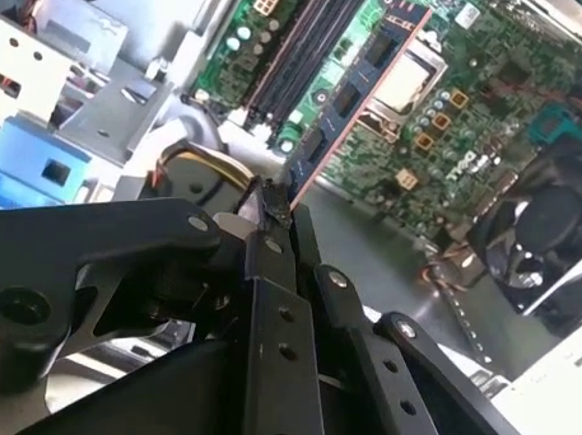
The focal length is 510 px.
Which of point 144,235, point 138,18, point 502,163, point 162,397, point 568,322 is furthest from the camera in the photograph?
point 502,163

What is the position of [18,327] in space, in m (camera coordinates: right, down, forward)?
(-0.036, 0.014, 0.063)

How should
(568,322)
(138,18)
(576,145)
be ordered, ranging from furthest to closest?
(138,18)
(576,145)
(568,322)

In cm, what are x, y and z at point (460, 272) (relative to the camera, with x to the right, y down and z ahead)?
(13.0, 4.3, 39.6)

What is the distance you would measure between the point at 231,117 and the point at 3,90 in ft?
0.59

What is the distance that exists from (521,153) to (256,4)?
8.83 inches

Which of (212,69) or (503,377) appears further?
(212,69)

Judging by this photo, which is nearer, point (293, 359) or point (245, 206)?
point (293, 359)

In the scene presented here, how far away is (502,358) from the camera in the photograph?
1.011 feet

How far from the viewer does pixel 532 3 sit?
0.909 ft

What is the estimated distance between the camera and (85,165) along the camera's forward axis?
21.8 cm

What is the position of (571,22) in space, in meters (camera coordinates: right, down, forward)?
(0.150, -0.105, 0.284)

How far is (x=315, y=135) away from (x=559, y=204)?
213 mm

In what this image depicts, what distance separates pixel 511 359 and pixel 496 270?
56 millimetres

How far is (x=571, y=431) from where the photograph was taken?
0.57 metres

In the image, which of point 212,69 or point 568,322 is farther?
point 212,69

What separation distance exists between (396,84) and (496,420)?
0.30m

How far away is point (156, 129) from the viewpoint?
34.4 centimetres

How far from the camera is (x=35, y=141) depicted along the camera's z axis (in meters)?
0.21

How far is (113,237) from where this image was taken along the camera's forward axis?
0.296ft

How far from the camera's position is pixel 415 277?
1.187 feet

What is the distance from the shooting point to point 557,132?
366 millimetres

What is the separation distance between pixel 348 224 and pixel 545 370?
0.506 ft
